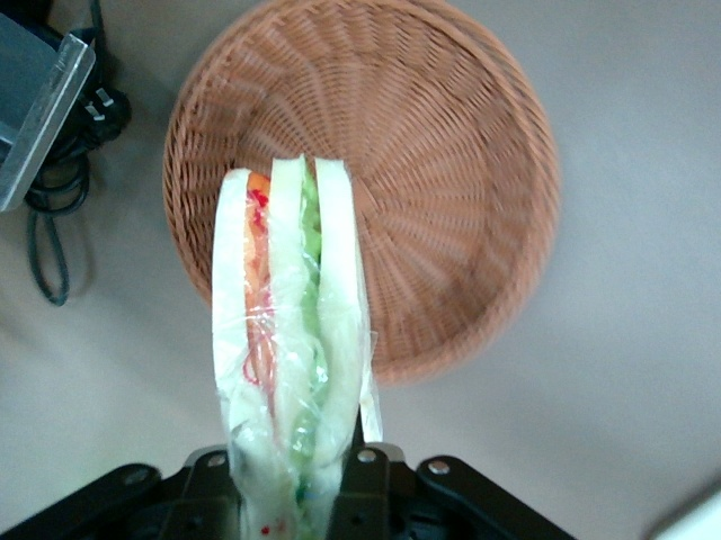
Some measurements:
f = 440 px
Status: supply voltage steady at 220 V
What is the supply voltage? 220 V
Compare the depth of the round reddish-brown basket located at column 451, row 203 and point column 138, row 257. Which is farther? Point column 138, row 257
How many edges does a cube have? 12
Which is farther away in this picture, point column 43, row 110 or point column 145, row 39? Point column 145, row 39
What depth does the camera see the sandwich located at column 291, row 339 at? Approx. 120 millimetres
Estimate the distance between the camera and point column 214, row 506. Approx. 90 millimetres
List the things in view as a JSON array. ["wrapped sandwich", "wicker basket", "black gripper", "black cable with plug", "pale surface"]
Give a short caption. Gripper holding a sandwich over a basket
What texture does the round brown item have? Woven, like wicker
